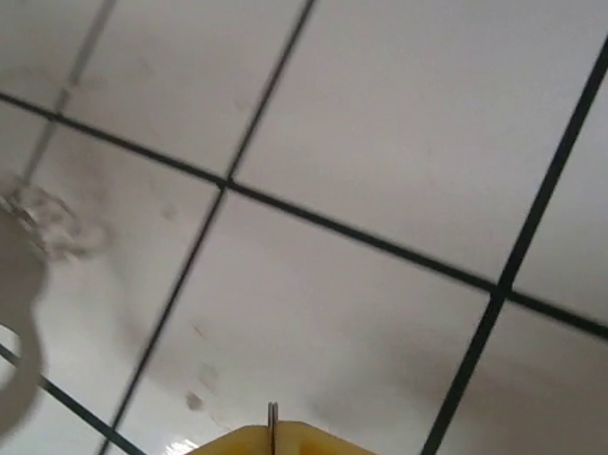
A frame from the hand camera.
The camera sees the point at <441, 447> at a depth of fifteen centimetres.
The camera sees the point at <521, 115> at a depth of seventeen centimetres.
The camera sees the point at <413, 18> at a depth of nineteen centimetres.
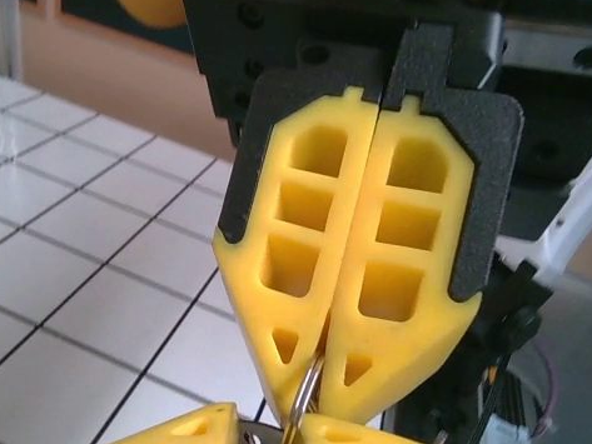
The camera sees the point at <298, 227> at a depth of nine centimetres.
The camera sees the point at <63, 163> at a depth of sixty-one centimetres.
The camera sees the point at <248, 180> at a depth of ten centimetres.
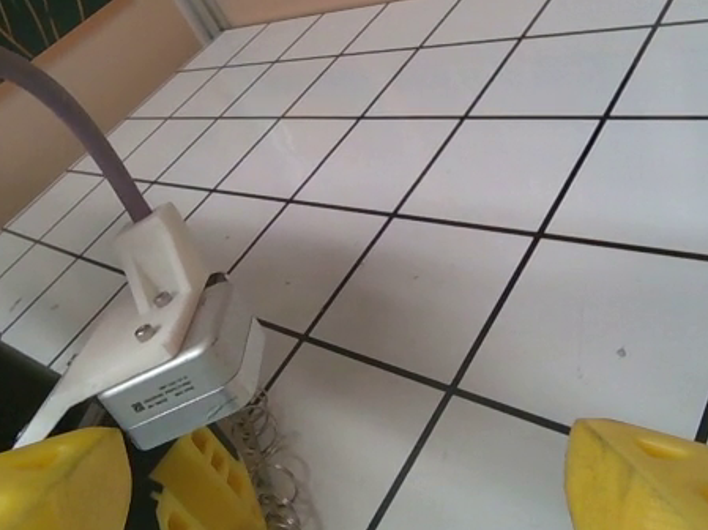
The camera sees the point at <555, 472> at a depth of twenty-five centimetres.
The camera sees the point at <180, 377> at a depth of seventeen centimetres.
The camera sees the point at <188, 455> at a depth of twenty-three centimetres.
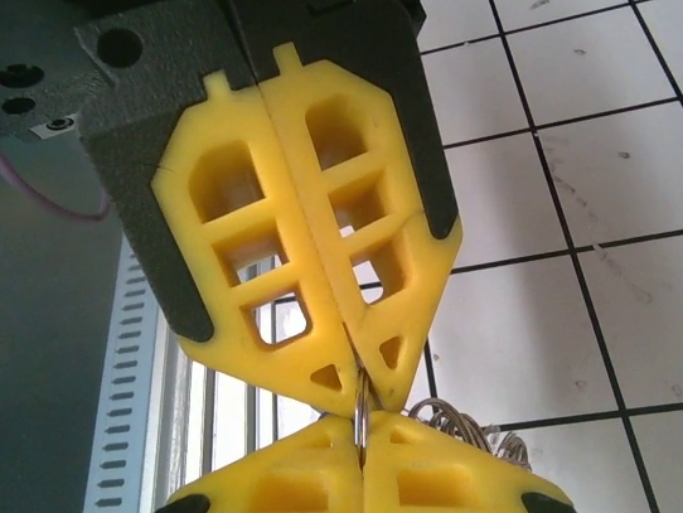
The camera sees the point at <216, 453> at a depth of thirty-one centimetres.
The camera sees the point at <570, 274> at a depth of thirty centimetres.
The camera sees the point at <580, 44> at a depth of thirty-eight centimetres.
